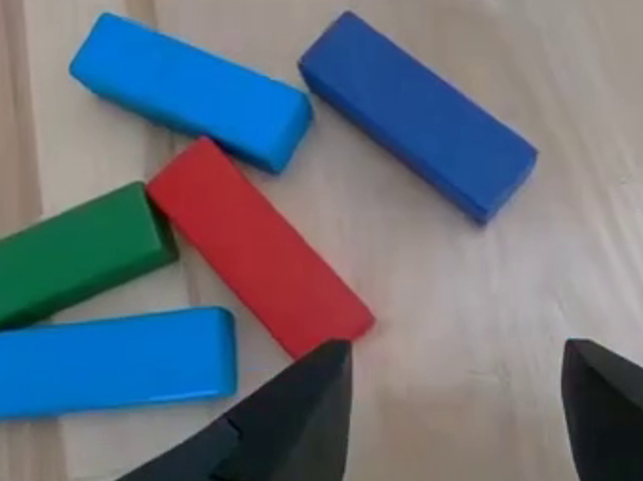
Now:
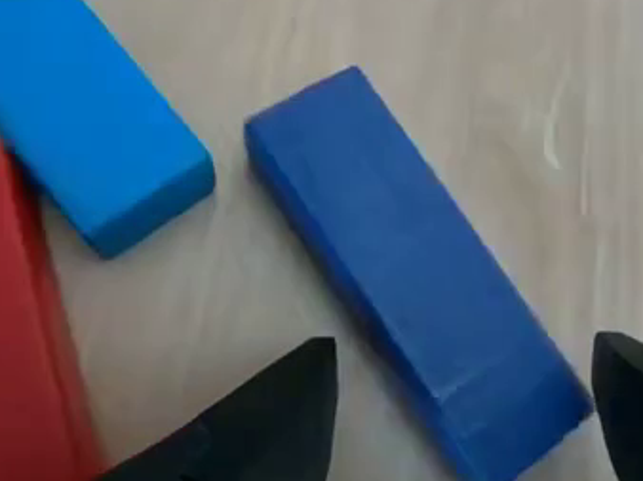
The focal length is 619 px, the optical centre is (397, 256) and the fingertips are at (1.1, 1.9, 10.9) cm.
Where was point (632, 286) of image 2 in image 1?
[579, 69]
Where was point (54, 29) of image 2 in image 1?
[198, 72]
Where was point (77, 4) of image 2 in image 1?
[201, 55]
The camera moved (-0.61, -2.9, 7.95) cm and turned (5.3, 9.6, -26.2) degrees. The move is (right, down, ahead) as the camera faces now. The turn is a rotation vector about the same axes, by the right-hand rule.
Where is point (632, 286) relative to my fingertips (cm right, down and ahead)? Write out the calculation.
In image 1: (579, 69)
Lens distortion: small
Corrected for the turn = (579, 69) rotated by (-5.3, -9.6, 26.2) degrees = (519, 205)
Shift in x = 519 - 632 = -113 px
Pixels from centre = 519 - 397 = 122 px
Depth = (focal length * move right - pixels from centre * move ahead) / shift = (619 * (-0.61) - 122 * 7.95) / (-113) = (-377.59 - 969.9) / (-113) = -1347.49 / (-113) = 11.9 cm
Right of the camera = (x - centre x) * depth / focal length = (632 - 397) * 11.9 / 619 = 4.5 cm
Down from the camera = (y - centre y) * depth / focal length = (286 - 256) * 11.9 / 619 = 0.6 cm
From the fingertips = (right, down, depth) - fingertips = (4.5, 0.6, 11.9) - (1.1, 1.9, 10.9) = (3.4, -1.3, 1.0) cm
Is that point where the fingertips would close? maybe
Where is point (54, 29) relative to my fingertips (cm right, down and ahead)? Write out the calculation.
In image 1: (198, 72)
Lens distortion: small
Corrected for the turn = (198, 72) rotated by (-5.3, -9.6, 26.2) degrees = (183, 29)
Shift in x = 183 - 54 = 129 px
Pixels from centre = 183 - 397 = -214 px
Depth = (focal length * move right - pixels from centre * move ahead) / shift = (619 * (-0.61) - (-214) * 7.95) / 129 = (-377.59 - (-1701.3)) / 129 = 1323.71 / 129 = 10.3 cm
Right of the camera = (x - centre x) * depth / focal length = (54 - 397) * 10.3 / 619 = -5.7 cm
Down from the camera = (y - centre y) * depth / focal length = (29 - 256) * 10.3 / 619 = -3.8 cm
From the fingertips = (right, down, depth) - fingertips = (-5.7, -3.8, 10.3) - (1.1, 1.9, 10.9) = (-6.8, -5.7, -0.6) cm
Is that point where the fingertips would close? no
